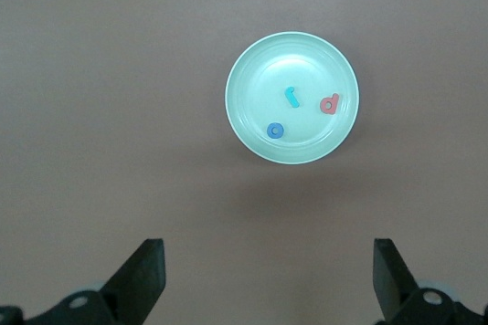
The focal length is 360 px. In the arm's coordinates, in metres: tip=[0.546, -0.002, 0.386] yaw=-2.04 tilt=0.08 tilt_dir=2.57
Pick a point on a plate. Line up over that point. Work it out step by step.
Plate: pixel (292, 88)
Spot straight below the gripper: (287, 111)
Gap right in the picture ≈ 0.008 m
Gap up in the picture ≈ 0.035 m
Picture right, in the arm's axes = (cos(yaw), sin(yaw)) = (cos(-2.04), sin(-2.04)) = (-0.452, -0.892)
Picture up, in the arm's axes = (-sin(yaw), cos(yaw)) = (0.892, -0.452)
Move = gap right * picture right + gap up * picture up = 0.008 * (-0.452, -0.892) + 0.035 * (0.892, -0.452) = (0.028, -0.023) m
New position = tip + move = (0.546, -0.002) + (0.028, -0.023) = (0.574, -0.025) m
Distance to move = sqrt(0.028^2 + (-0.023)^2) = 0.036 m
Lined up before the move (within 0.02 m)? 0.036 >= 0.02, so no
